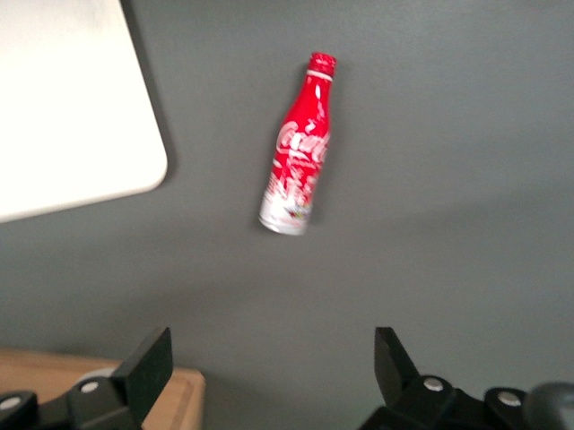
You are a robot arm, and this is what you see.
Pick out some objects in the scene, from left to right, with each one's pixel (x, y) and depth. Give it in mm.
- white rectangular board: [79, 126]; 378 mm
- brown wooden box: [179, 407]; 417 mm
- red Coca-Cola bottle: [302, 142]; 348 mm

